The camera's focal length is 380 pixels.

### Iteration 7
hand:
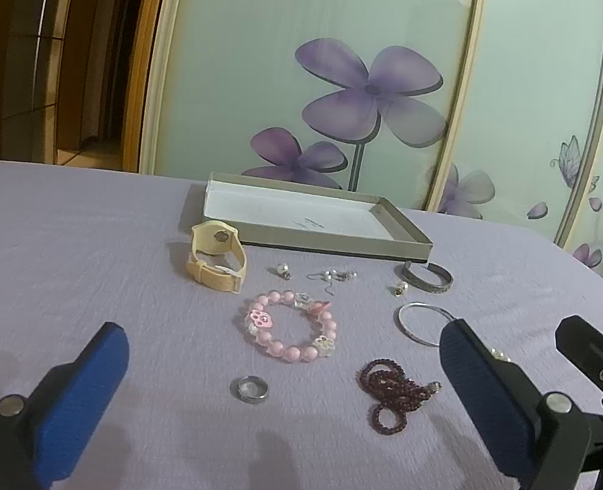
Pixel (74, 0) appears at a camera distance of 2.168 metres.
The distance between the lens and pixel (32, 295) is 0.251 metres.
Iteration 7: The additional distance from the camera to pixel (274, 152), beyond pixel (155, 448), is 0.764 metres.

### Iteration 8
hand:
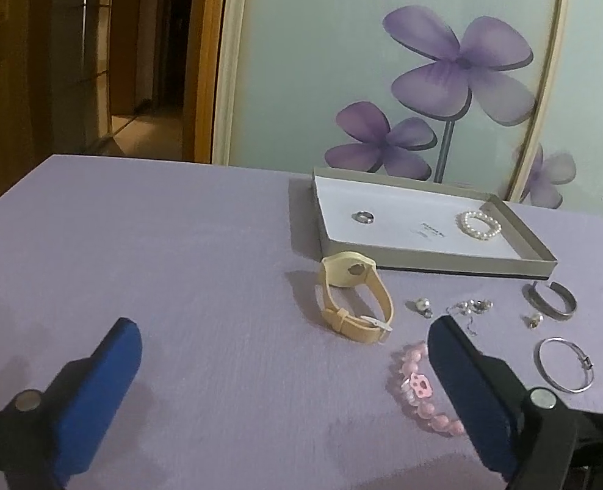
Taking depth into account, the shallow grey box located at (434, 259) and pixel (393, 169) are 0.590 metres apart.
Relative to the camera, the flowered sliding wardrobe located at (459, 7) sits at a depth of 0.685 metres.
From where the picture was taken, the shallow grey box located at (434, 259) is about 0.363 metres away.

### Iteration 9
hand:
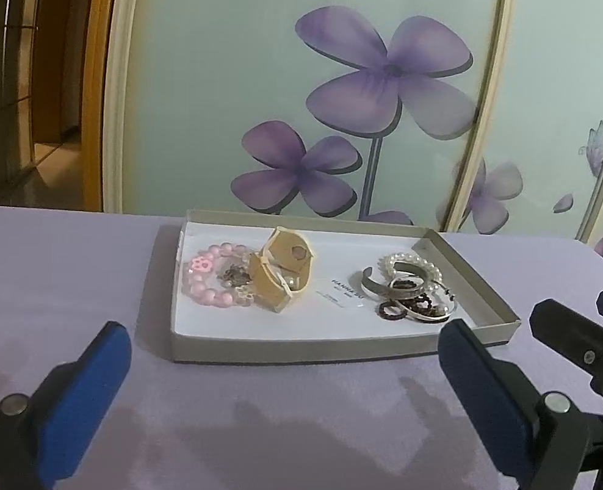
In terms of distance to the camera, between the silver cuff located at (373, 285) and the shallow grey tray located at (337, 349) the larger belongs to the silver cuff.
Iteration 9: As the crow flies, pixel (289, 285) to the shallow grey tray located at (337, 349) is 0.092 metres.
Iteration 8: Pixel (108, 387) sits 0.084 metres from the camera.
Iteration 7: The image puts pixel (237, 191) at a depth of 0.570 metres.
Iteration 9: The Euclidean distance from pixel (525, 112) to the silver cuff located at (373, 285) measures 0.868 metres.
